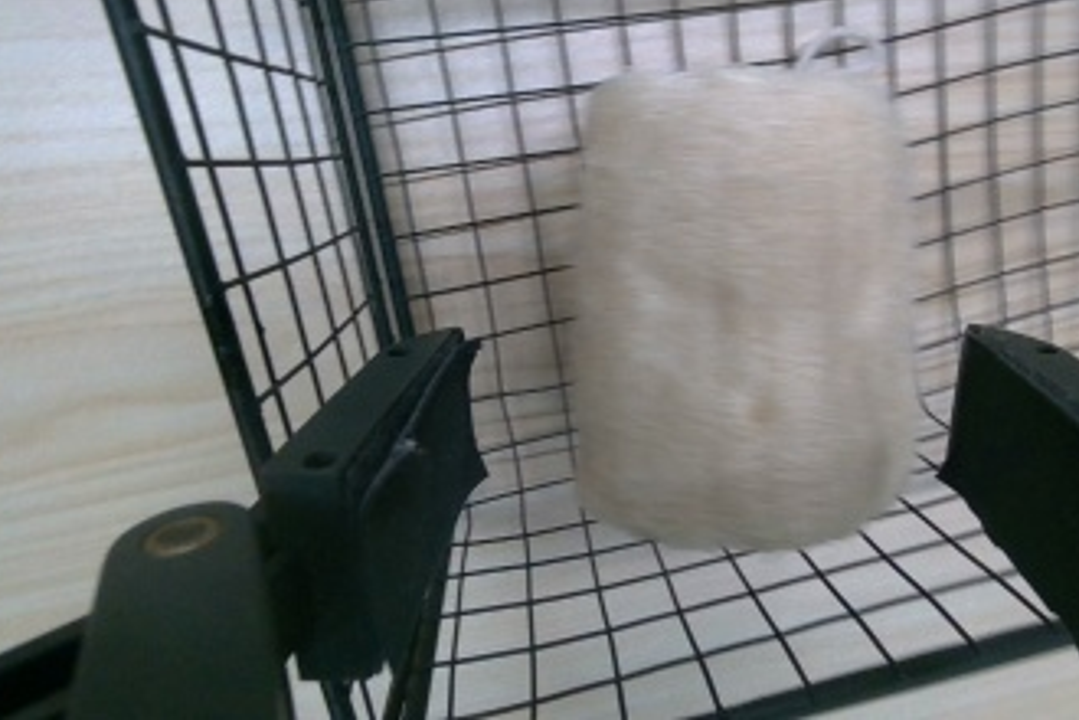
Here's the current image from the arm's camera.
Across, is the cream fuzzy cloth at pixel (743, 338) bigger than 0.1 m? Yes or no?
No
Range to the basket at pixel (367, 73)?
14.6 cm
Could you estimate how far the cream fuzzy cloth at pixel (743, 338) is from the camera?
11.0 cm
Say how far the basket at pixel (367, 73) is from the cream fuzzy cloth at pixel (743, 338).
9.7 cm
